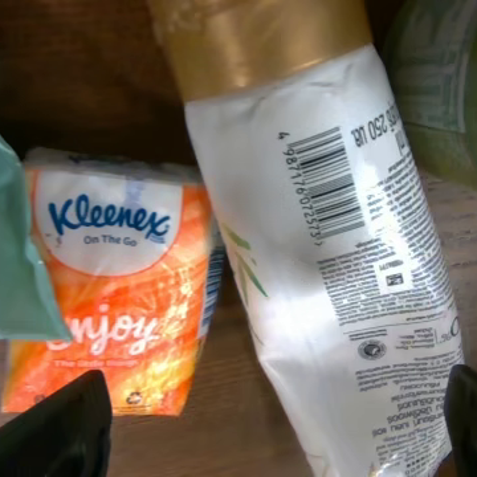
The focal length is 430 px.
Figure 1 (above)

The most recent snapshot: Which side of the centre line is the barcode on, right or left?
Right
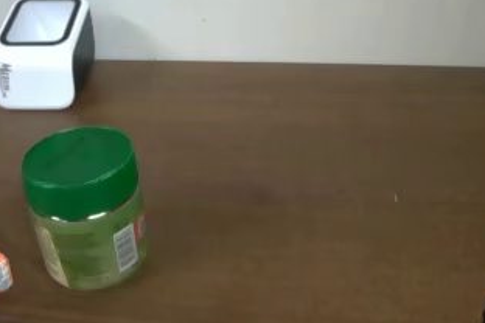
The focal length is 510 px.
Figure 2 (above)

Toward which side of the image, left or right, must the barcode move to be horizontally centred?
Right
